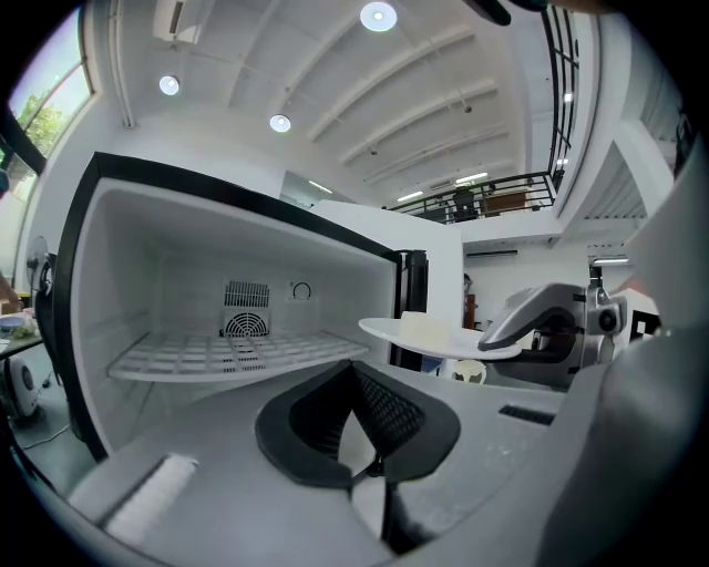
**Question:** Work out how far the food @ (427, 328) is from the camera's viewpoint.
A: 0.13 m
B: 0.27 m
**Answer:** A: 0.13 m

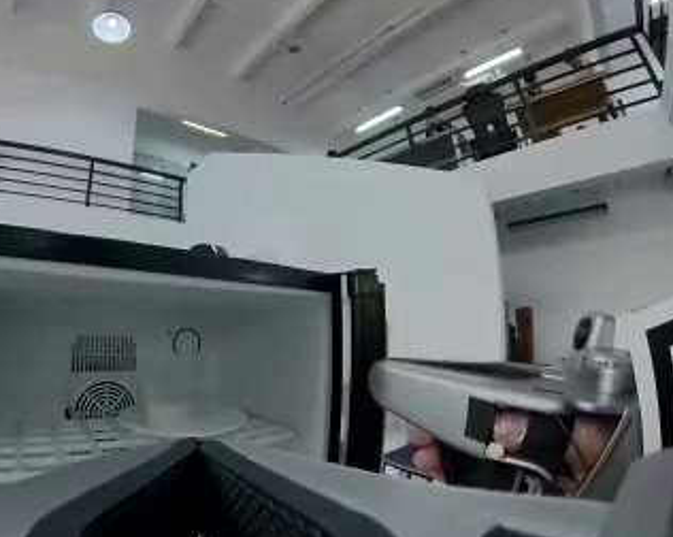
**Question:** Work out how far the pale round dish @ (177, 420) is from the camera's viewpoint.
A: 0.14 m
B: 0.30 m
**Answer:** B: 0.30 m

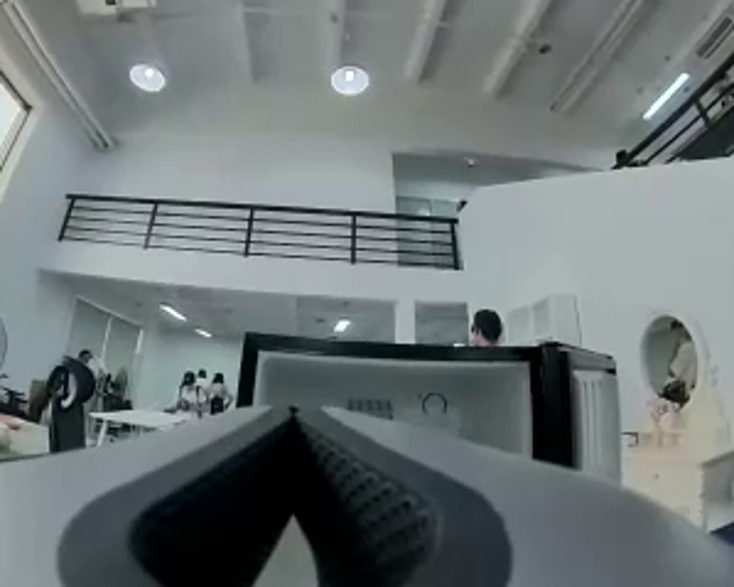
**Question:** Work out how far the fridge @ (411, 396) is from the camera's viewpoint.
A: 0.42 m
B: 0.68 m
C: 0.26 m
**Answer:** B: 0.68 m

